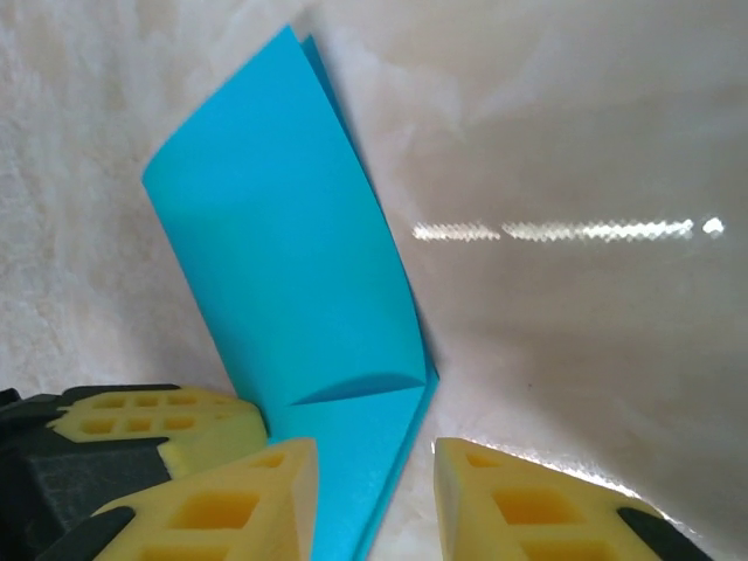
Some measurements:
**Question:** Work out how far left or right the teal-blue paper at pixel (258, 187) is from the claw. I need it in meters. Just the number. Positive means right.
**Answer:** -0.036

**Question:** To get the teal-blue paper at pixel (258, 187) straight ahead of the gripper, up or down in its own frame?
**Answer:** up

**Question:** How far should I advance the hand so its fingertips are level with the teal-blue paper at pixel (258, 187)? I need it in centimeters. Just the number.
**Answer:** 7.2

